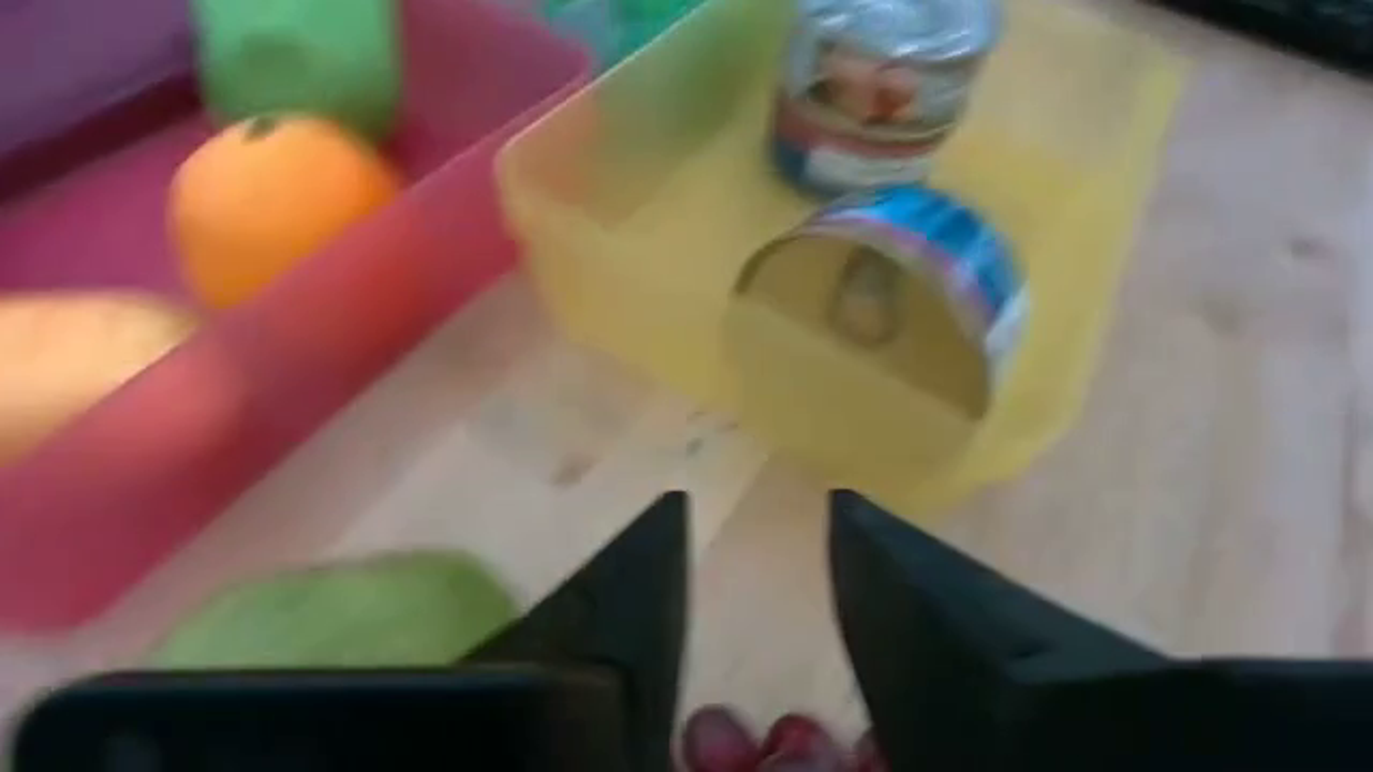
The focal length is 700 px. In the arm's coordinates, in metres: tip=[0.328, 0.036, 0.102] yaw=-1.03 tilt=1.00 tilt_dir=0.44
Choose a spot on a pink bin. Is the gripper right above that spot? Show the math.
Pink bin: pixel (125, 483)
Going straight down, the gripper lands at: (671, 689)
Offset right in the image ≈ -0.148 m
Offset up in the image ≈ 0.039 m
Image right, in the arm's axes = (cos(yaw), sin(yaw)) = (cos(-1.03), sin(-1.03)) = (0.515, -0.857)
Image up, in the arm's axes = (-sin(yaw), cos(yaw)) = (0.857, 0.515)
Move = offset right × image right + offset up × image up = -0.148 × (0.515, -0.857) + 0.039 × (0.857, 0.515) = (-0.043, 0.147) m
Goal = tip + move = (0.328, 0.036) + (-0.043, 0.147) = (0.285, 0.183) m
Length of the move = √((-0.043)² + 0.147²) = 0.153 m
Lined up (within 0.02 m)? 0.153 ≥ 0.02, so no
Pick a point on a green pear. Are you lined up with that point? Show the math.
Green pear: pixel (397, 610)
Going straight down, the gripper lands at: (671, 689)
Offset right in the image ≈ -0.073 m
Offset up in the image ≈ 0.011 m
Image right, in the arm's axes = (cos(yaw), sin(yaw)) = (cos(-1.03), sin(-1.03)) = (0.515, -0.857)
Image up, in the arm's axes = (-sin(yaw), cos(yaw)) = (0.857, 0.515)
Move = offset right × image right + offset up × image up = -0.073 × (0.515, -0.857) + 0.011 × (0.857, 0.515) = (-0.028, 0.068) m
Goal = tip + move = (0.328, 0.036) + (-0.028, 0.068) = (0.300, 0.104) m
Length of the move = √((-0.028)² + 0.068²) = 0.074 m
Lined up (within 0.02 m)? 0.074 ≥ 0.02, so no
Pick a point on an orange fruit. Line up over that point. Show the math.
Orange fruit: pixel (284, 181)
Going straight down, the gripper lands at: (671, 689)
Offset right in the image ≈ -0.124 m
Offset up in the image ≈ 0.120 m
Image right, in the arm's axes = (cos(yaw), sin(yaw)) = (cos(-1.03), sin(-1.03)) = (0.515, -0.857)
Image up, in the arm's axes = (-sin(yaw), cos(yaw)) = (0.857, 0.515)
Move = offset right × image right + offset up × image up = -0.124 × (0.515, -0.857) + 0.120 × (0.857, 0.515) = (0.039, 0.168) m
Goal = tip + move = (0.328, 0.036) + (0.039, 0.168) = (0.367, 0.204) m
Length of the move = √(0.039² + 0.168²) = 0.172 m
Already lined up (within 0.02 m)? 0.172 ≥ 0.02, so no
